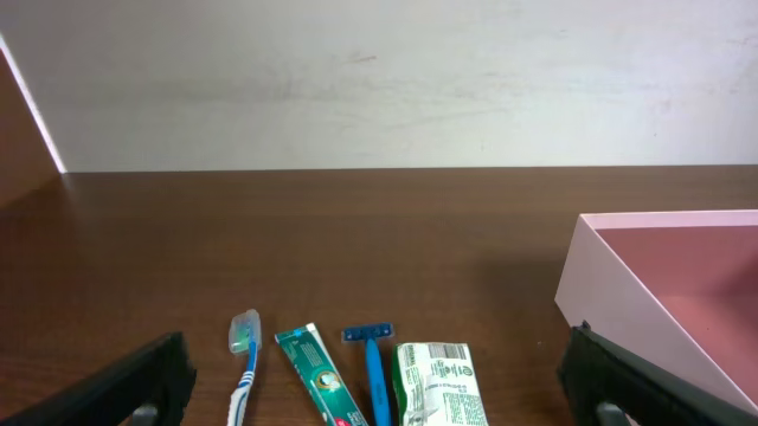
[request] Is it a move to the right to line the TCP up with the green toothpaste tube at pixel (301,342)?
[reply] No.
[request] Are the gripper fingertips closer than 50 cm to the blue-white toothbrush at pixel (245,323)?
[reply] Yes.
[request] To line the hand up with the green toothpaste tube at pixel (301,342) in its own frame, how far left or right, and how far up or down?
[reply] Left 6.2 cm; down 15.3 cm.
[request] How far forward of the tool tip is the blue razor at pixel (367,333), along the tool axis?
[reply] 16.5 cm.
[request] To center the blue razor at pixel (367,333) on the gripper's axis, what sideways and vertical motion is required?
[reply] Left 1.0 cm; down 15.0 cm.
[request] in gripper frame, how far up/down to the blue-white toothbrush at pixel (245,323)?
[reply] Down 14.7 cm.
